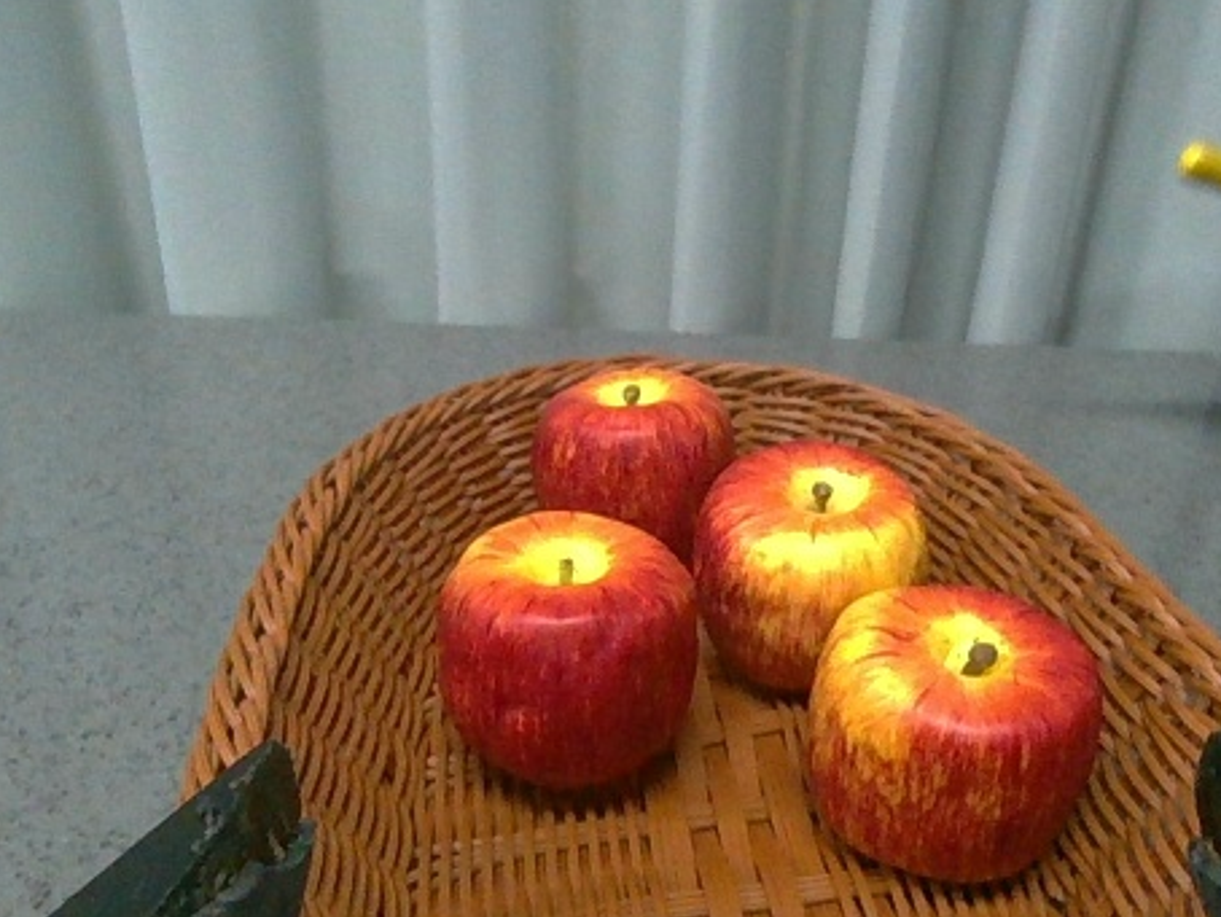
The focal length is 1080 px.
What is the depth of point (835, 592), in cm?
29.9
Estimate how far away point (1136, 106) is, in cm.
60.7
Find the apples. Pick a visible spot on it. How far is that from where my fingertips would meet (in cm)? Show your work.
Where the fingertips would meet: at (725, 753), depth ~ 10.2 cm
Apples: at (568, 646), depth ~ 25.5 cm
Ahead = object depth - fingertip depth = 25.5 - 10.2 = 15.3 cm
Right of the fingertips ~ -2.4 cm
Down from the fingertips ~ 0.7 cm
Straight-line distance = sqrt(ahead**2 + right**2 + down**2) = sqrt(15.3**2 + (-2.4)**2 + 0.7**2) = 15.5 cm
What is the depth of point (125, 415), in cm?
53.2
